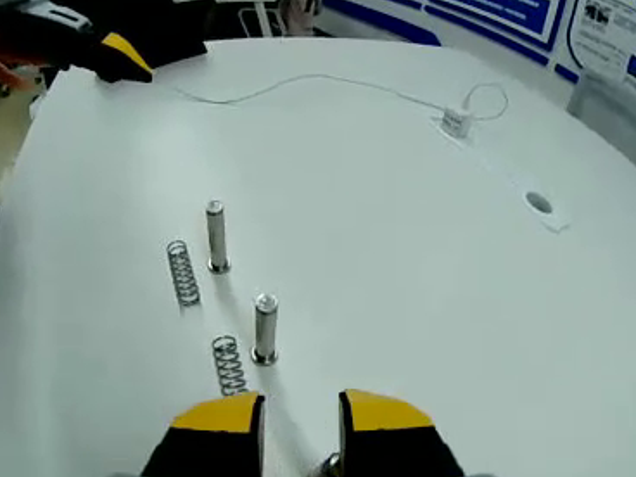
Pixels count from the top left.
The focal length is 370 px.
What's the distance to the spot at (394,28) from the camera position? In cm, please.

280.8 cm

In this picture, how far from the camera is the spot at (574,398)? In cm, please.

21.3 cm

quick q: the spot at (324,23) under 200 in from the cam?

yep

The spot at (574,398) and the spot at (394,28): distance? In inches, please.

130.1 in

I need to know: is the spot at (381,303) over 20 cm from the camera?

yep

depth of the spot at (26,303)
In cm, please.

20.7 cm

